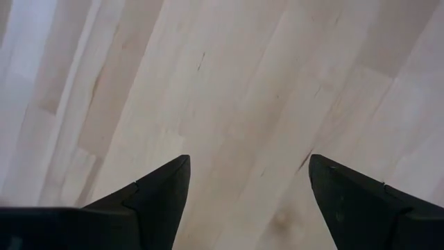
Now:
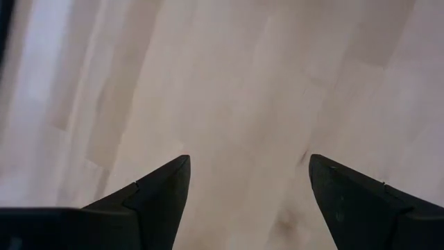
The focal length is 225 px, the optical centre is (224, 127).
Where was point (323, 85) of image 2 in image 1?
[331, 89]
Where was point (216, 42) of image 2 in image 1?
[225, 34]
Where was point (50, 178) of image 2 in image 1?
[36, 164]
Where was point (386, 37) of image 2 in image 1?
[398, 46]
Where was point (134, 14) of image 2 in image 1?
out of view
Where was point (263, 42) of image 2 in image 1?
[275, 39]
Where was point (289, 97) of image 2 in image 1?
[296, 98]
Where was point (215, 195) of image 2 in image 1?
[212, 191]
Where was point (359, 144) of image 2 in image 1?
[360, 151]
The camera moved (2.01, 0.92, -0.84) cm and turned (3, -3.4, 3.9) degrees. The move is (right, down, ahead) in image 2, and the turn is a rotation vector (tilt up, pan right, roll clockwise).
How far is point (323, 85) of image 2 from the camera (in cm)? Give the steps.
Same point in image 1: (331, 89)
Lens distortion: small
Corrected for the turn = (331, 89) rotated by (-3, 3.4, -3.9) degrees = (344, 92)
Disparity in x = 344 - 323 = 21 px
Pixels from centre = 344 - 224 = 120 px
Depth = (focal length × move right - pixels from centre × move ahead) / disparity = (225 × 2.01 - 120 × (-0.84)) / 21 = (452.25 - (-100.8)) / 21 = 553.05 / 21 = 26.3 cm
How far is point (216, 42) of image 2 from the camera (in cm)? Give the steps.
Same point in image 1: (225, 34)
Lens distortion: small
Corrected for the turn = (225, 34) rotated by (-3, 3.4, -3.9) degrees = (232, 47)
Disparity in x = 232 - 216 = 16 px
Pixels from centre = 232 - 224 = 8 px
Depth = (focal length × move right - pixels from centre × move ahead) / disparity = (225 × 2.01 - 8 × (-0.84)) / 16 = (452.25 - (-6.72)) / 16 = 458.97 / 16 = 28.7 cm
